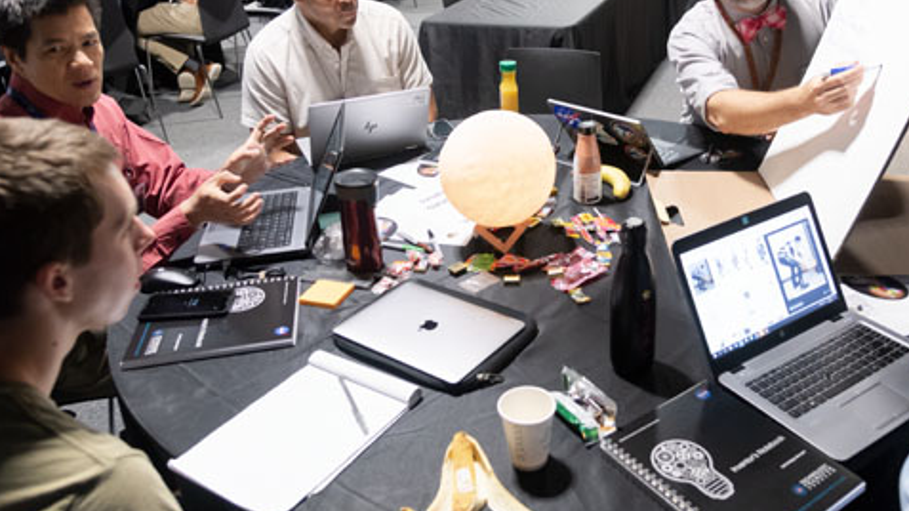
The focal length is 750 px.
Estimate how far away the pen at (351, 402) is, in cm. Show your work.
Opposite edges: (339, 376), (366, 435)
Real size across the line of sight ≈ 10.7 cm
Size in pixels = √((366 − 339)² + (435 − 376)²) = 65 px
Distance from the camera = focal length × real size / size in pixels = 750 × 10.7 / 65 = 123.5 cm
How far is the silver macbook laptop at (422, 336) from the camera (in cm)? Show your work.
Opposite edges: (332, 337), (537, 330)
Real size across the line of sight ≈ 38.2 cm
Size in pixels = √((537 − 332)² + (337 − 330)²) = 205 px
Distance from the camera = focal length × real size / size in pixels = 750 × 38.2 / 205 = 139.8 cm
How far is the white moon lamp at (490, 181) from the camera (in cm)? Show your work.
Opposite edges: (534, 121), (461, 216)
Real size across the line of sight ≈ 24.8 cm
Size in pixels = √((534 − 461)² + (216 − 121)²) = 120 px
Distance from the camera = focal length × real size / size in pixels = 750 × 24.8 / 120 = 155.0 cm
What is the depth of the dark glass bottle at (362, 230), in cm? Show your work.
Opposite edges: (353, 168), (363, 278)
Real size across the line of sight ≈ 23.5 cm
Size in pixels = √((363 − 353)² + (278 − 168)²) = 110 px
Distance from the camera = focal length × real size / size in pixels = 750 × 23.5 / 110 = 160.2 cm
